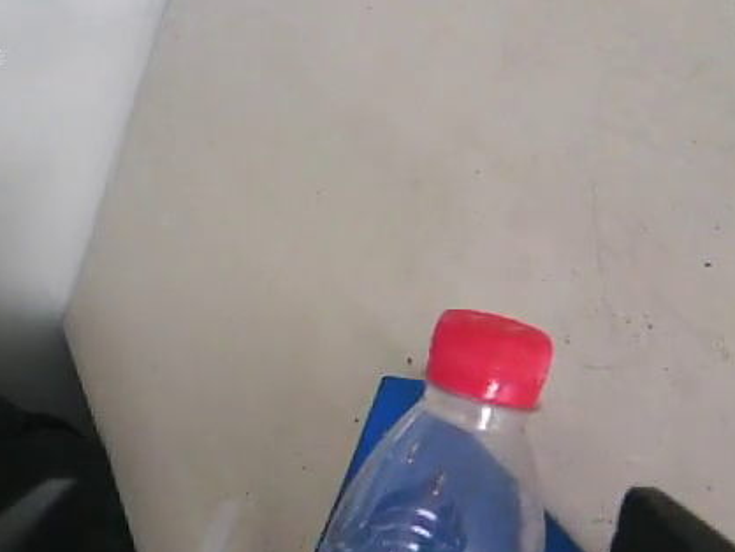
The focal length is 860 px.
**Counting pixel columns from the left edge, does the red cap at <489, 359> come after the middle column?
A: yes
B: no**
A

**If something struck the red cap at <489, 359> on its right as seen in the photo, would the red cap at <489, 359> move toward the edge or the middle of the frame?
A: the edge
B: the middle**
B

